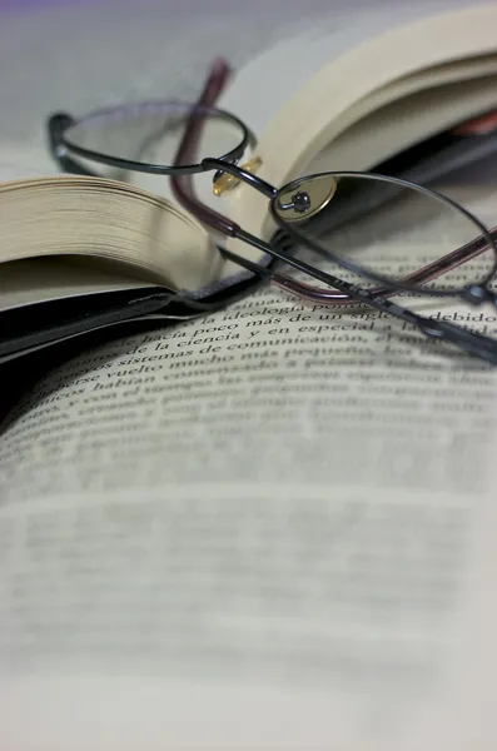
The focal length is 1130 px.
How do the eyeglass lens at pixel (153, 133) and the eyeglass nose pad at pixel (304, 197) compare in size? Which is bigger?
The eyeglass lens, by longest dimension.
How wide must the gripper open to fit around the eyeglass nose pad at pixel (304, 197)?
I'd estimate 0.8 centimeters.
Quick check: width of the eyeglass temple arm at pixel (192, 148)?
roughly 0.4 centimeters
What's the distance from my viewpoint to the eyeglass lens at pixel (153, 133)?
About 27.5 centimeters.
How far is the eyeglass lens at pixel (153, 133) away from the eyeglass nose pad at pixel (304, 197)?
I'd say 5.9 centimeters.
